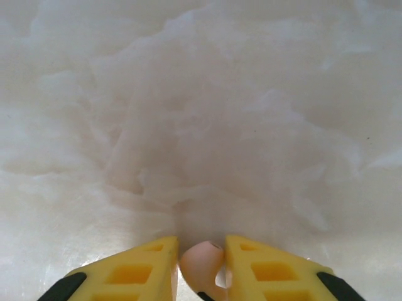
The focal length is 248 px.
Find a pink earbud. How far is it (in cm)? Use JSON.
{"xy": [202, 263], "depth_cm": 8.7}
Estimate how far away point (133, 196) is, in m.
0.090
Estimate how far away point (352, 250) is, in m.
0.094
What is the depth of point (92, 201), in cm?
9.0
